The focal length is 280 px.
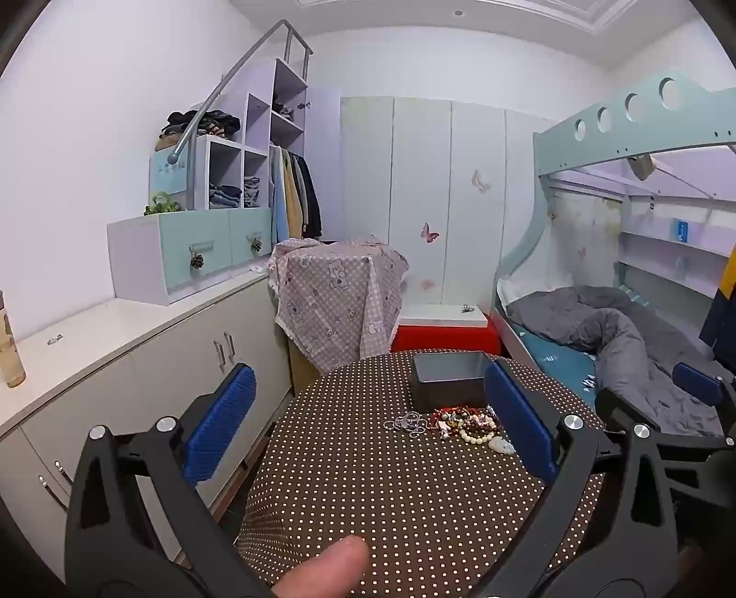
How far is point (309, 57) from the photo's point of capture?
1.583 m

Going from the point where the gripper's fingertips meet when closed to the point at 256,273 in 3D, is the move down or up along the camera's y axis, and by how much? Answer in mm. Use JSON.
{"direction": "up", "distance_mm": 83}

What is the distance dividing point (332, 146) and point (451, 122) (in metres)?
0.819

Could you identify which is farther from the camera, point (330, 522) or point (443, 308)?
point (443, 308)

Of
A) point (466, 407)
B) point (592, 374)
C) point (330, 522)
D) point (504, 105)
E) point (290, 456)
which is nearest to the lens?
point (330, 522)

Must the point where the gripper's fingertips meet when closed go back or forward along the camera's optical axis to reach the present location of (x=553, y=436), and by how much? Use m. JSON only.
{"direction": "back", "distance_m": 0.069}

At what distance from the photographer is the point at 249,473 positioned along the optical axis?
919 mm

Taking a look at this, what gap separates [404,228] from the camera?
6.102ft

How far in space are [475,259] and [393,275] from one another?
639 millimetres

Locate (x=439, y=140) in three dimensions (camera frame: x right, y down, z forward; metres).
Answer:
(0.466, -0.954, 1.682)

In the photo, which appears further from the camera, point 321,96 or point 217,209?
point 321,96

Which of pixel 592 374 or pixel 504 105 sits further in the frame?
pixel 504 105

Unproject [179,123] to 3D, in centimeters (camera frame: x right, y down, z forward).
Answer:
(-75.7, -64.3, 80.7)

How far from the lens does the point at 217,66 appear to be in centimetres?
109.2

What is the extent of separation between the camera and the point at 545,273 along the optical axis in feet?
5.805

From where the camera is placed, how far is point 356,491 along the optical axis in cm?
28.1

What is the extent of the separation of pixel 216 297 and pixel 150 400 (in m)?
0.421

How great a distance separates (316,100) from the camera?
161.8 cm

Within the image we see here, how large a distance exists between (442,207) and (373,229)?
483mm

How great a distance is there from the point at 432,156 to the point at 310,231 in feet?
3.073

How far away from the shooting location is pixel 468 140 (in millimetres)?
1653

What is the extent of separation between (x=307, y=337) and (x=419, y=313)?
76.8 cm

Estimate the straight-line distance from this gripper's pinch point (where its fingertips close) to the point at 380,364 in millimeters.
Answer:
487

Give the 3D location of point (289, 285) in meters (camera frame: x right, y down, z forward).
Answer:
(-0.367, 0.006, 1.271)

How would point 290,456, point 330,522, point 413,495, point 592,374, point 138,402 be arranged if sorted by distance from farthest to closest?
1. point 592,374
2. point 138,402
3. point 290,456
4. point 413,495
5. point 330,522

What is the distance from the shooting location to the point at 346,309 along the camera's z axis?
4.105ft

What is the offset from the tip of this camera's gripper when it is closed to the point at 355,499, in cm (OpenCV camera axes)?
(-1.6, 22.3, 13.9)
